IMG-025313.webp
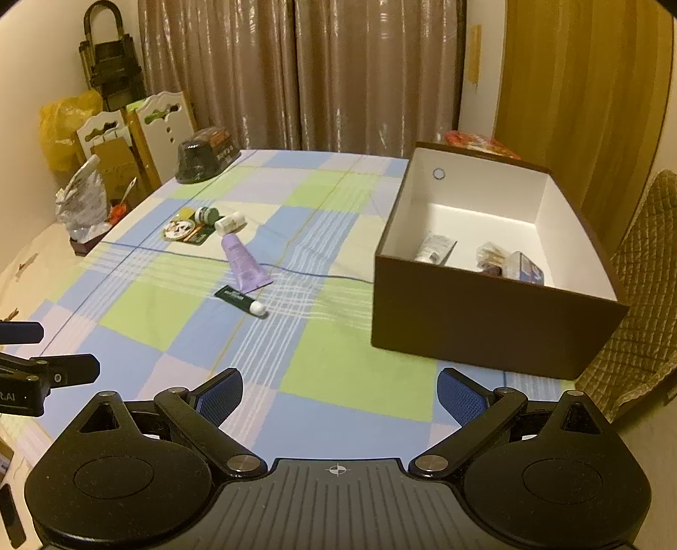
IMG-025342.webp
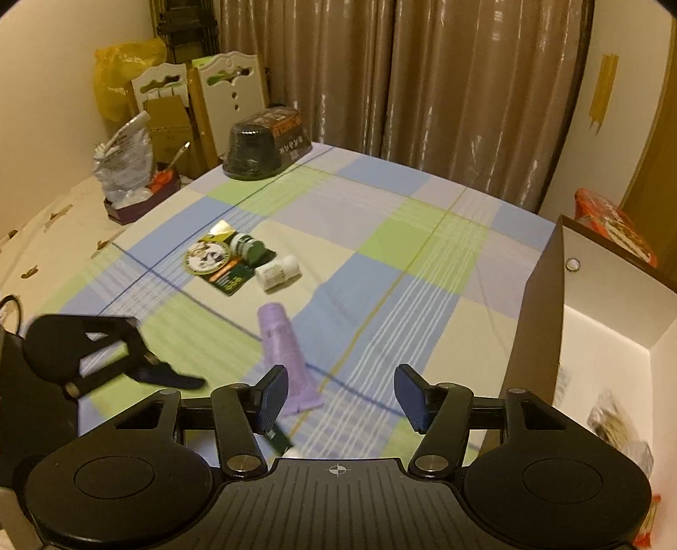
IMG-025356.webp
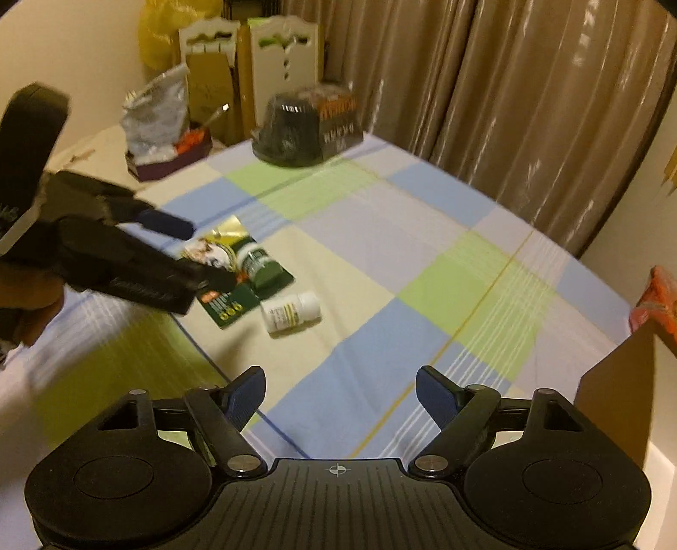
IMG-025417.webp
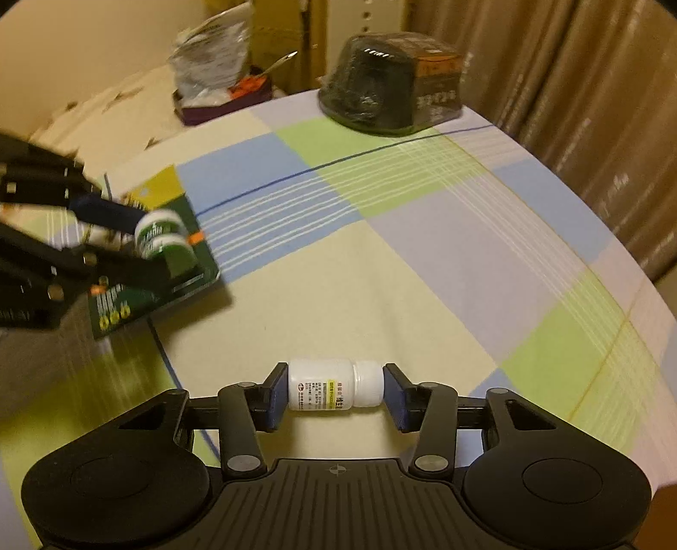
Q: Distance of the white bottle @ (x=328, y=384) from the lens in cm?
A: 12.8 centimeters
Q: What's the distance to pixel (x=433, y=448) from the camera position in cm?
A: 6.1 centimeters
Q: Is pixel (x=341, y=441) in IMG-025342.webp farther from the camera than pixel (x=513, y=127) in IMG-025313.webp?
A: no
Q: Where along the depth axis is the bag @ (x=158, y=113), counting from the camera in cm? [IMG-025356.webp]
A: 84.8 centimeters
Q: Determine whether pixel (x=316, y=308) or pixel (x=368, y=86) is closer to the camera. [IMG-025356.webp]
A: pixel (x=316, y=308)
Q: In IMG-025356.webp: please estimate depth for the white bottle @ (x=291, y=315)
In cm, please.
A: 25.1 centimeters
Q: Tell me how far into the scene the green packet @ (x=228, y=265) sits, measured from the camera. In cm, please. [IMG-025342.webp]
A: 38.1 centimeters
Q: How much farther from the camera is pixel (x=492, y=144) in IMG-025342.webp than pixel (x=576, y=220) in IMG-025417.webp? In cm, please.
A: 90.5 centimeters
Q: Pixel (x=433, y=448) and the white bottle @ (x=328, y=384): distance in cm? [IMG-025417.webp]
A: 7.3 centimeters
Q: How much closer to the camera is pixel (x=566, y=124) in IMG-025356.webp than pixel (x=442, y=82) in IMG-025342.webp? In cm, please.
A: 26.8 centimeters
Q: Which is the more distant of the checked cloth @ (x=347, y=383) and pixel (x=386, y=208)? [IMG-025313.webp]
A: pixel (x=386, y=208)
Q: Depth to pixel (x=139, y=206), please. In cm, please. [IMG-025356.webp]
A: 19.3 centimeters
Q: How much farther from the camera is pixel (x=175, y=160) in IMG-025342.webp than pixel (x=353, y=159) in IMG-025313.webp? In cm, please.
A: 30.3 centimeters
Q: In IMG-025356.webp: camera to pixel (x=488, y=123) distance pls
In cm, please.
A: 110.0 centimeters
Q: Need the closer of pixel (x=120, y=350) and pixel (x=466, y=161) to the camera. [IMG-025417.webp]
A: pixel (x=120, y=350)
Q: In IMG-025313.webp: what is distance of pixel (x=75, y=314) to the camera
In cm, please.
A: 36.1 centimeters
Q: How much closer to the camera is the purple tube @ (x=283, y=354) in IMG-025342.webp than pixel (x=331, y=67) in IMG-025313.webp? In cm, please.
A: 106.1 centimeters
